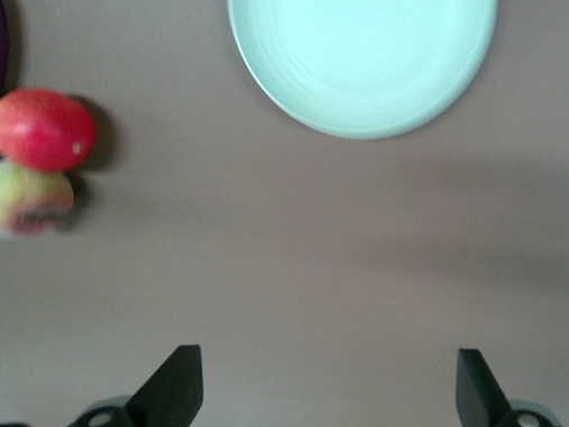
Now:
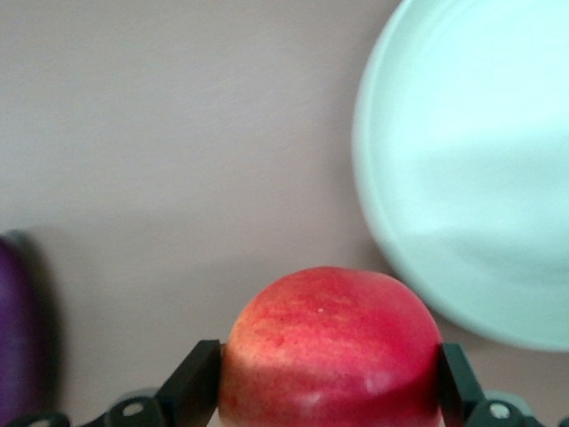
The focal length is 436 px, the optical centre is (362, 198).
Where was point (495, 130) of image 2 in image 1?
out of view
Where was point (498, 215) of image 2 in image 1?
[310, 45]
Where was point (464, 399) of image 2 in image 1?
on the gripper
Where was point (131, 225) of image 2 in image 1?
out of view
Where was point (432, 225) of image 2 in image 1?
[268, 40]
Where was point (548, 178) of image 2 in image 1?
[344, 30]
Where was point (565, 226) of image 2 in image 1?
[347, 64]
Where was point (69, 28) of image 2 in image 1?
out of view
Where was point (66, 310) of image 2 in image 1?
[22, 40]
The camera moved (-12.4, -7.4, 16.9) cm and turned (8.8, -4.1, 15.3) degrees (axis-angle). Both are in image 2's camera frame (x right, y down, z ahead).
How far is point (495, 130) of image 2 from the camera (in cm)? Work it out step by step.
In image 1: out of view, so can't triangulate
Depth by eye ≈ 24.3 cm
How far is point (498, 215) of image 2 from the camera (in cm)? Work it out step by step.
In image 1: (310, 45)
Lens distortion: small
With the camera's turn undone = (310, 45) rotated by (-8.8, 4.1, -15.3) degrees = (314, 131)
Disparity in x = 314 - 498 = -184 px
Pixels from centre = 314 - 362 = -48 px
Depth = (focal length × move right - pixels from centre × move ahead) / disparity = (436 × (-12.4) - (-48) × 16.9) / (-184) = (-5406.4 - (-811.2)) / (-184) = -4595.2 / (-184) = 25.0 cm
